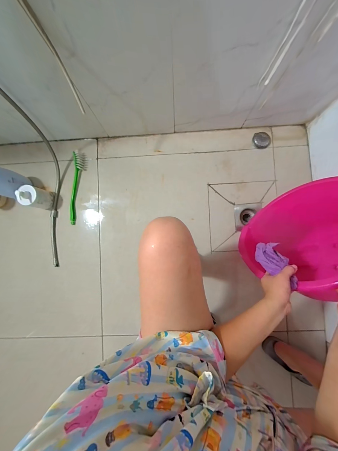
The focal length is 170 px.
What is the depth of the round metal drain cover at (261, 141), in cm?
81.1
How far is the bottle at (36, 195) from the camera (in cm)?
75.6
